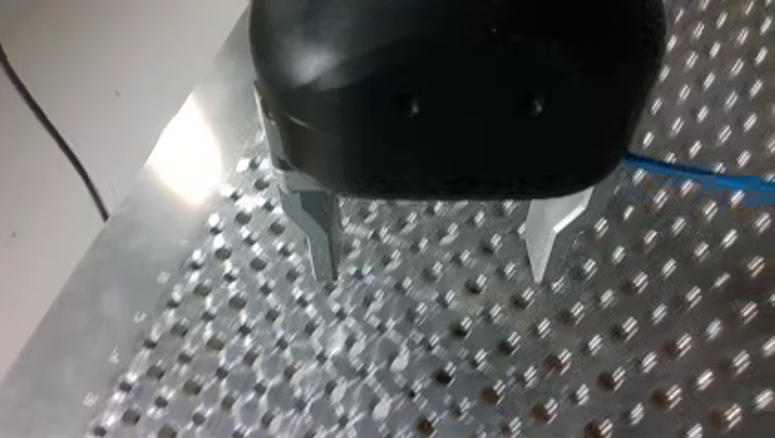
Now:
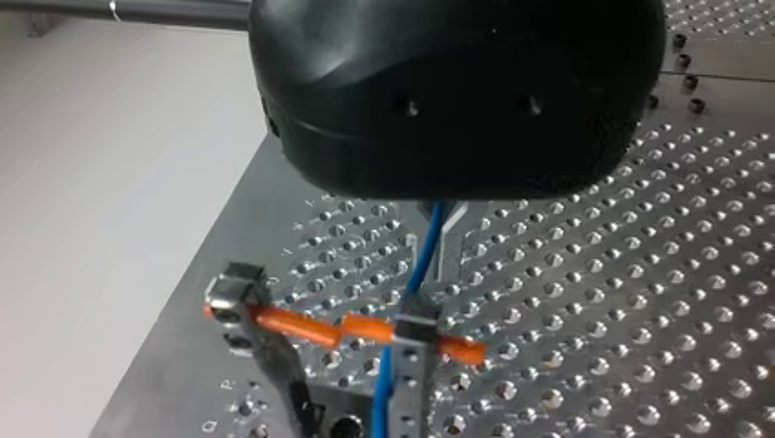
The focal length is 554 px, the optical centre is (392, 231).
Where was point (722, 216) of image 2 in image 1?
out of view
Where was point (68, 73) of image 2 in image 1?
out of view
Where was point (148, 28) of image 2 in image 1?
out of view
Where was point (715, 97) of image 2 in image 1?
out of view
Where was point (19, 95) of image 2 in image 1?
out of view
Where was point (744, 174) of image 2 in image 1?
out of view
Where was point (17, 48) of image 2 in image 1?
out of view
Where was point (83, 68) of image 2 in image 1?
out of view
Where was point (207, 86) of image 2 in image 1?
out of view
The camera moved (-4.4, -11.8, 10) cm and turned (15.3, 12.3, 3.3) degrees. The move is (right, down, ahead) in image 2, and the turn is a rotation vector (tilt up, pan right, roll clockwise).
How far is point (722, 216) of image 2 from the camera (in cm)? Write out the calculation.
Same point in image 1: out of view, so can't triangulate
Depth by eye ≈ 31.6 cm
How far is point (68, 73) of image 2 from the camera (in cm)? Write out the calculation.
Same point in image 1: out of view, so can't triangulate
Depth by eye ≈ 178.2 cm
